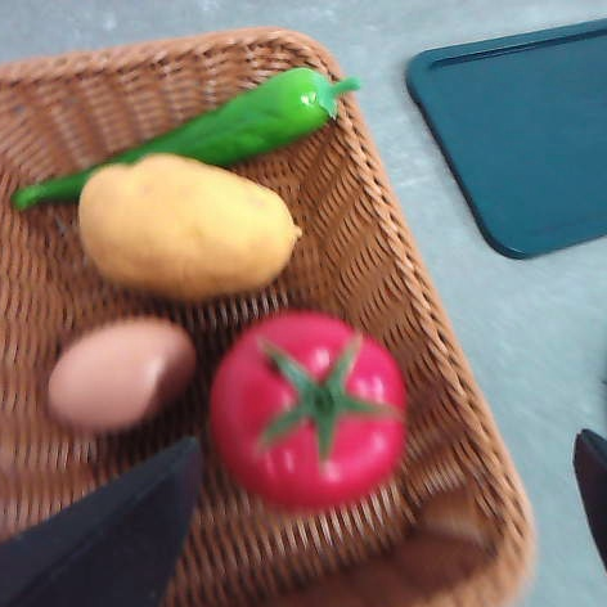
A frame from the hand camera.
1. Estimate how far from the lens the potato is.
10.0 inches.
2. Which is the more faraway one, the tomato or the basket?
The basket.
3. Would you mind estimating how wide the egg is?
1.6 inches.
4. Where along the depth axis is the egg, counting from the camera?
9.6 inches.
